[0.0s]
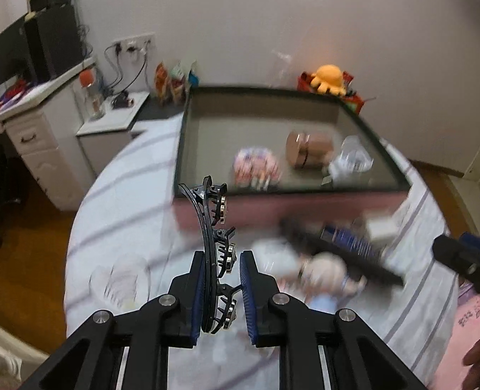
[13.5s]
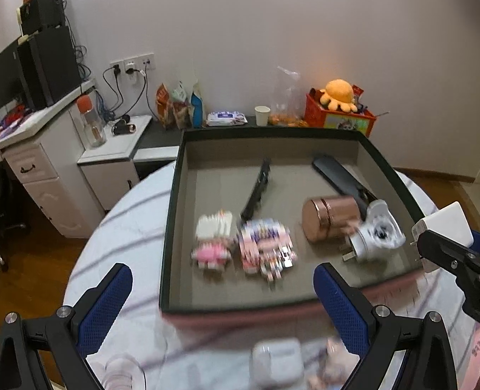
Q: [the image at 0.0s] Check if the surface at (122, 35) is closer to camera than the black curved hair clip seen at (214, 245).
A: No.
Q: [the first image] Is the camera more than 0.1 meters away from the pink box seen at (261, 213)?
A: Yes.
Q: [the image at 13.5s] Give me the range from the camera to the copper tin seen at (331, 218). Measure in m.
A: 0.201 meters.
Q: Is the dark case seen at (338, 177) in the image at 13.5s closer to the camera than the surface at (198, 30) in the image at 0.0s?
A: Yes.
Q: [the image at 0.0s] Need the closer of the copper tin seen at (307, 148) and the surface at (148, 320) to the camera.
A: The surface at (148, 320).
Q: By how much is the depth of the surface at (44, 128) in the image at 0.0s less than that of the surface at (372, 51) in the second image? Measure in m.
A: 0.233 meters.
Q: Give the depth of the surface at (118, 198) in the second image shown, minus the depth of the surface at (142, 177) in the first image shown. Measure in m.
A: 0.738 meters.
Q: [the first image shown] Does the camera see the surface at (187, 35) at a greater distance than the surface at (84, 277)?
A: Yes.
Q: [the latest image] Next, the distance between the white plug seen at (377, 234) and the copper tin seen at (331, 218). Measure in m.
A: 0.059 meters.
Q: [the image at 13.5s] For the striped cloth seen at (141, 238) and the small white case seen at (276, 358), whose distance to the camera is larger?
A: The striped cloth.
